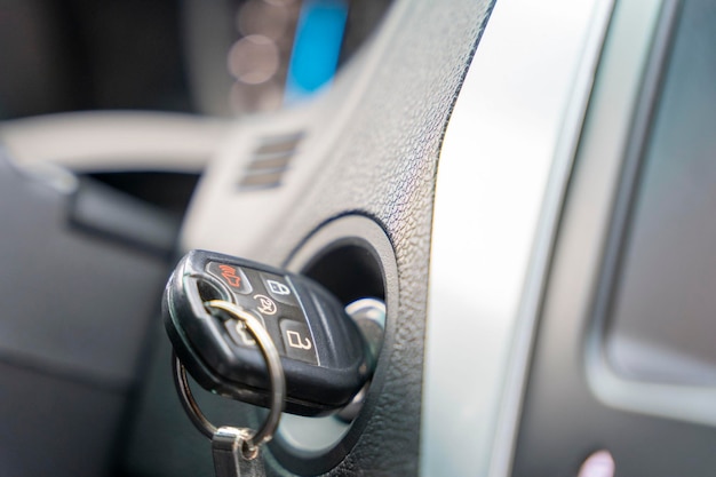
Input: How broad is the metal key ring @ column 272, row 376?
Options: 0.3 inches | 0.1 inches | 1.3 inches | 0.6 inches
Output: 1.3 inches
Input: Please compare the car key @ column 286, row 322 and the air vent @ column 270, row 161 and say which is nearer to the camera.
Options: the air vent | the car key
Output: the car key
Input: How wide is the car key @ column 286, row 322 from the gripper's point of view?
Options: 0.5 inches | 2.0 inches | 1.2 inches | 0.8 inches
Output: 1.2 inches
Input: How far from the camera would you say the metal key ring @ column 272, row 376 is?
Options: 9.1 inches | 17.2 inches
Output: 9.1 inches
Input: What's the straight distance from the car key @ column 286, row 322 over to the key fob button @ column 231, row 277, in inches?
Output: 0.6 inches
